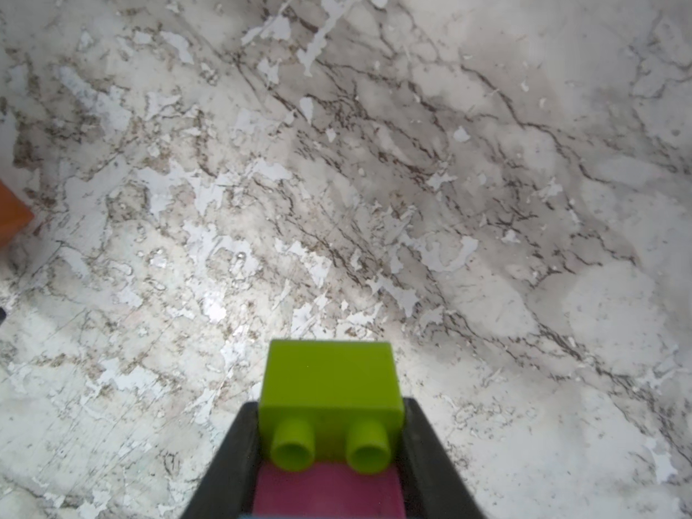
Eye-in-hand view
<question>Depth reading at the lime green brick? Answer in a sentence.</question>
<answer>The lime green brick has a depth from the camera of 80 mm.</answer>
<question>What's the actual width across the lime green brick? Answer in a sentence.</question>
<answer>The width of the lime green brick is 31 mm.</answer>
